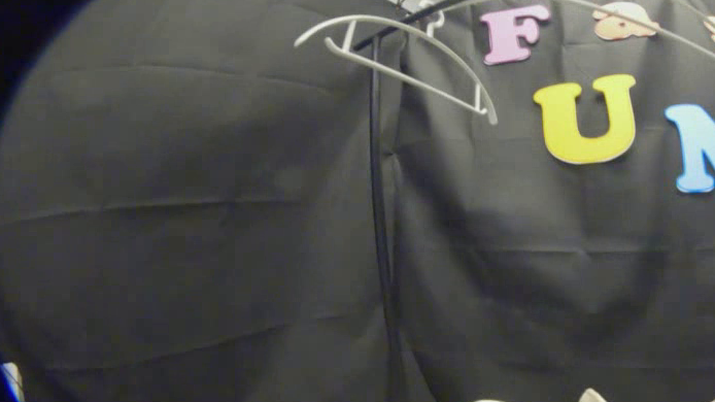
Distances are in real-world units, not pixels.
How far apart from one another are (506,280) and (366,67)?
37.60 inches

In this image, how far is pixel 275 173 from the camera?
87.7 centimetres

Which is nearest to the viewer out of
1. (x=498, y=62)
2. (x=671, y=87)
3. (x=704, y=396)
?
(x=704, y=396)

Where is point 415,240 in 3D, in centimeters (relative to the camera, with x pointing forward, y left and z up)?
(98.7, -17.7, -13.7)

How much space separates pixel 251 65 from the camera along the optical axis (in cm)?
86.0

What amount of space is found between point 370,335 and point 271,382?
348 mm

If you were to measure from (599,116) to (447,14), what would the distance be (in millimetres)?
883

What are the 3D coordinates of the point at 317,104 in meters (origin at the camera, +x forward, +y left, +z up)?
(0.985, 0.139, 0.335)

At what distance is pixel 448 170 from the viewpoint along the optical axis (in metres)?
0.947

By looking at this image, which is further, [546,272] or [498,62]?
[498,62]

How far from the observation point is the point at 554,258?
704 mm

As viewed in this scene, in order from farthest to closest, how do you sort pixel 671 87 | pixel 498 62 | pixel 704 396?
pixel 498 62
pixel 671 87
pixel 704 396

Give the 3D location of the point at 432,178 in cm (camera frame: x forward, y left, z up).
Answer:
(98.4, -22.4, 7.8)

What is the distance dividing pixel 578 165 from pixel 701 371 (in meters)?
0.716

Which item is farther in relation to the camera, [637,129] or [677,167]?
[637,129]

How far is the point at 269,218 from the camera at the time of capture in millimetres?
847

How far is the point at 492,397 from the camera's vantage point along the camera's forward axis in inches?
29.94

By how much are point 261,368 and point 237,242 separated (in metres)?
0.367

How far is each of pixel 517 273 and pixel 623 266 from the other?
0.932ft

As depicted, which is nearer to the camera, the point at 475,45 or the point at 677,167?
the point at 677,167

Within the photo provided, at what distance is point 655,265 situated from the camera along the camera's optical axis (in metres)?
0.525

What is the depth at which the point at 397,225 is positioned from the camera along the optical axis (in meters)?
1.045

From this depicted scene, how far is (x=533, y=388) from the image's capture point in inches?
26.69
